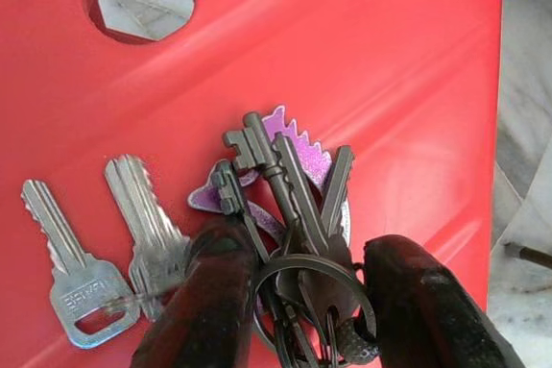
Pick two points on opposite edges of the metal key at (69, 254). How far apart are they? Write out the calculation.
Physical size ≈ 4.8 cm
Opposite edges: (30, 180), (112, 337)
Size in the image = √((112 - 30)² + (337 - 180)²) = 177 px
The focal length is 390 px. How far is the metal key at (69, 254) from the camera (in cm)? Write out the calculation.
Distance = focal length × physical size / size in the image = 390 × 4.8 / 177 = 10.6 cm
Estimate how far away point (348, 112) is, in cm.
13.0
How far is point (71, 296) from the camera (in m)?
0.106
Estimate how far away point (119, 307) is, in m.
0.109
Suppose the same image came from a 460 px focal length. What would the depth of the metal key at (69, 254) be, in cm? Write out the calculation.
Distance = focal length × physical size / size in the image = 460 × 4.8 / 177 = 12.5 cm
